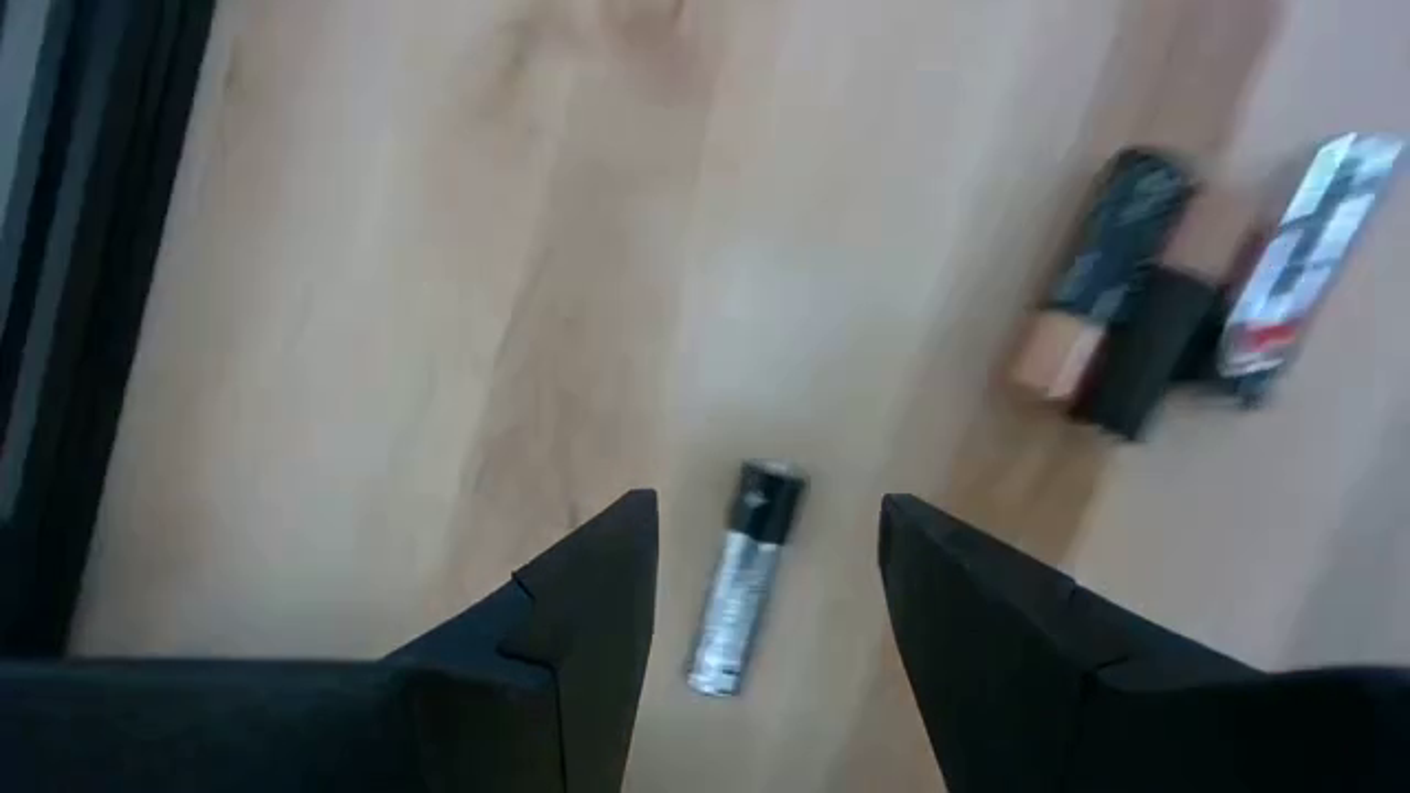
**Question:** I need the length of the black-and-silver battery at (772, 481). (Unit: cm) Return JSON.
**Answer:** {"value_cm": 5.5}

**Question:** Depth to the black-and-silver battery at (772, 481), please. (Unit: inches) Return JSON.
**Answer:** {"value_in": 6.1}

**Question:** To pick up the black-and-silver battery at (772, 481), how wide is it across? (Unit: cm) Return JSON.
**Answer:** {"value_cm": 1.3}

